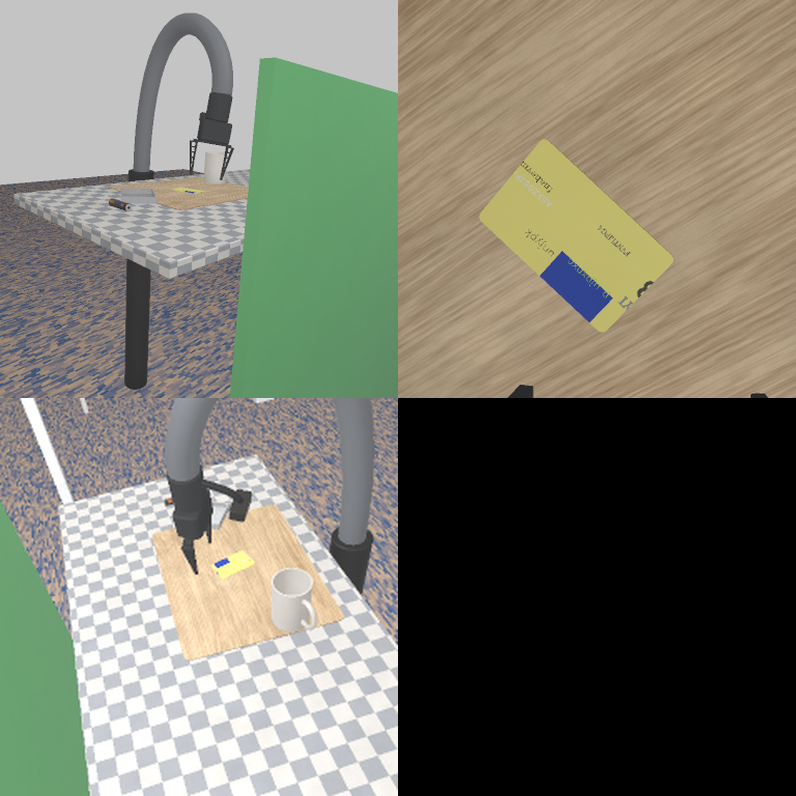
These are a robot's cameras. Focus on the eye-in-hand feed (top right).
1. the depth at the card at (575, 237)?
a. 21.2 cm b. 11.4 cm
a
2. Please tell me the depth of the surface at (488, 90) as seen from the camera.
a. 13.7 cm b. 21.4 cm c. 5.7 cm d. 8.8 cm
b
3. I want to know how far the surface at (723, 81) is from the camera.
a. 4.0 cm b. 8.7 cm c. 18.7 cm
c
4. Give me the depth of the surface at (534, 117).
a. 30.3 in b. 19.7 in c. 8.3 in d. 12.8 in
c
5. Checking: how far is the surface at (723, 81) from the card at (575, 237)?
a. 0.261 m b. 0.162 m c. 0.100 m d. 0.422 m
c
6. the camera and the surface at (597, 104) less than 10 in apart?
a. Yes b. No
a
